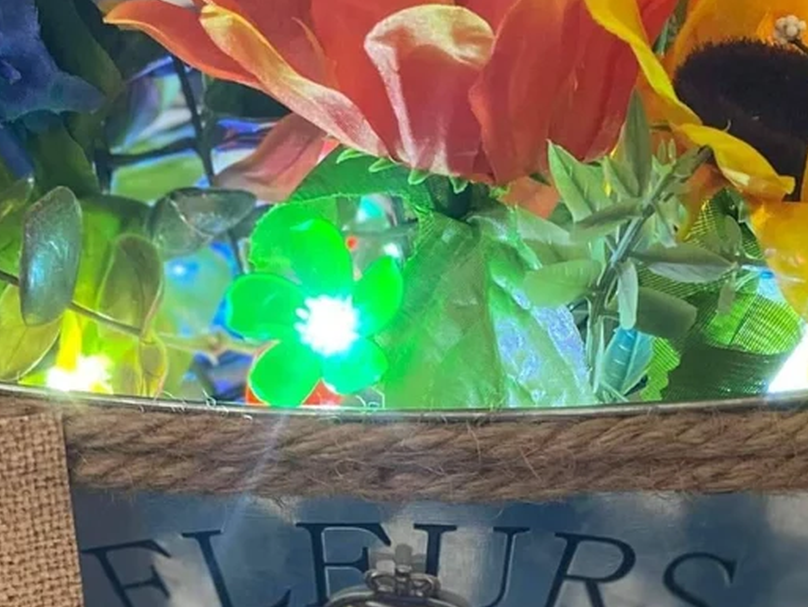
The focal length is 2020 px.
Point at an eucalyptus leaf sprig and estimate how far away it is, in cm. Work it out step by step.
Location: (622, 254)
Endpoints: (616, 399), (635, 100)
Size in pixels = √((635 − 616)² + (399 − 100)²) = 300 px
Real size ≈ 5.6 cm
Distance = focal length × real size / size in pixels = 2020 × 5.6 / 300 = 37.7 cm
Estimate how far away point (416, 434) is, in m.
0.376
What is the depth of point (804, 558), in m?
0.406
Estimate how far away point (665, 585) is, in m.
0.408
